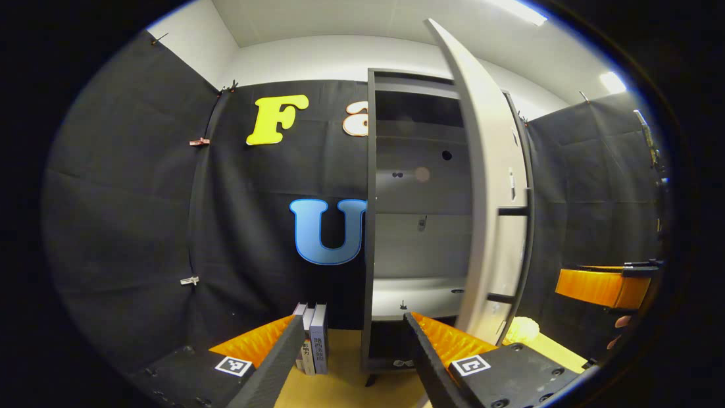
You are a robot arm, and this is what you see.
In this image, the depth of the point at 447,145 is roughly 70 cm.
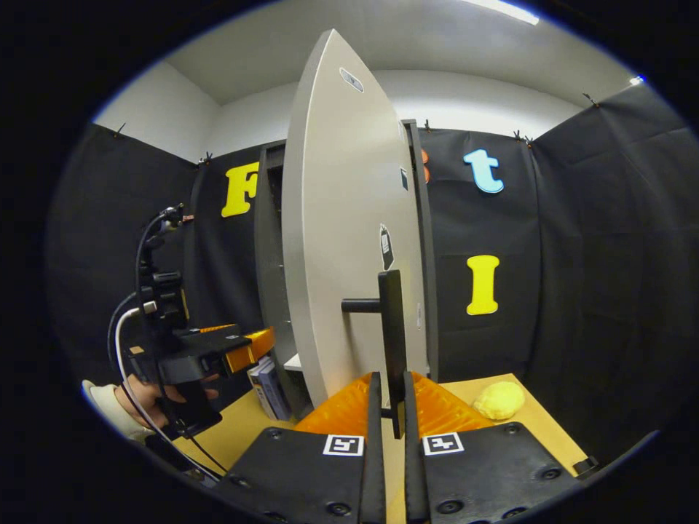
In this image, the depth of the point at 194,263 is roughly 90 cm.
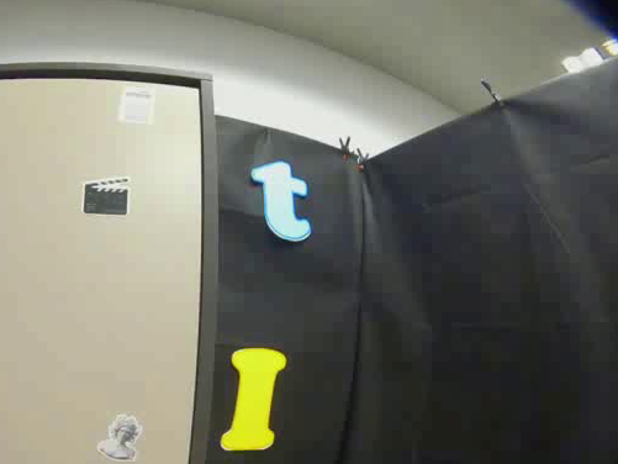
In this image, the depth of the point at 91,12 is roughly 107 cm.
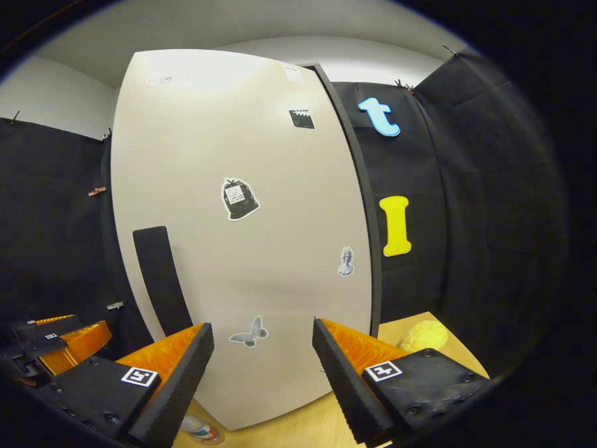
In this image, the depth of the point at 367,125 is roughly 81 cm.
